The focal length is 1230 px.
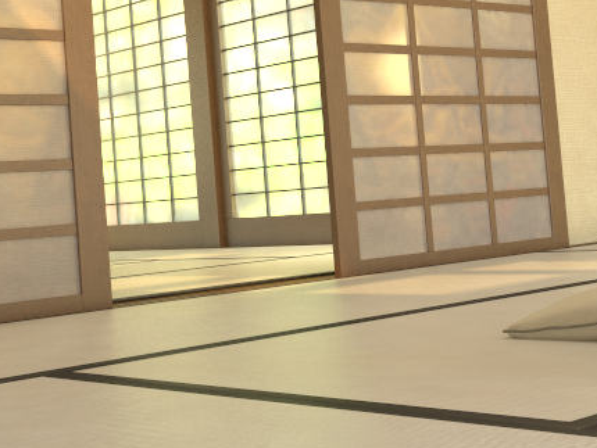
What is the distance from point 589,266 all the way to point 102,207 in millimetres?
1470

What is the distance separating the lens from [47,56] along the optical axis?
3330 mm

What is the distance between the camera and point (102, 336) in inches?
104

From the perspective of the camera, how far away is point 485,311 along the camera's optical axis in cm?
267

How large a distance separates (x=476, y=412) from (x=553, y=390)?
0.55ft

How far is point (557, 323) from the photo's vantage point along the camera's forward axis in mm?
2112

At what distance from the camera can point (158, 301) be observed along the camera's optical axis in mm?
3538

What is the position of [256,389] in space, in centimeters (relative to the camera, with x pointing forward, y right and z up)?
(177, -6, -23)

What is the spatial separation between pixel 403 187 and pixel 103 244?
51.8 inches

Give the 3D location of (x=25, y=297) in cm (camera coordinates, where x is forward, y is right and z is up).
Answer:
(326, -73, -20)

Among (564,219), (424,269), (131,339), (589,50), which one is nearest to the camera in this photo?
(131,339)

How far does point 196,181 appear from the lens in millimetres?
7816

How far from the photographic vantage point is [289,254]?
237 inches

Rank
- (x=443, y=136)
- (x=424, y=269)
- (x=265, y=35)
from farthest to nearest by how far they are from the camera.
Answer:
(x=265, y=35) > (x=443, y=136) > (x=424, y=269)

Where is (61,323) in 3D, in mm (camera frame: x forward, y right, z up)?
(3010, -582, -246)

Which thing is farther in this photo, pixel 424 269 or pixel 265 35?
pixel 265 35

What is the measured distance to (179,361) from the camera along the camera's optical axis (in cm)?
214

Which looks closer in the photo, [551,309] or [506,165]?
[551,309]

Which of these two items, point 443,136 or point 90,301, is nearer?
point 90,301

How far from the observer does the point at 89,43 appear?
3419mm

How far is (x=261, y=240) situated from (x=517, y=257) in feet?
10.0

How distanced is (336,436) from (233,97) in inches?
246

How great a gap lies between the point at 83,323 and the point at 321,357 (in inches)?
41.4
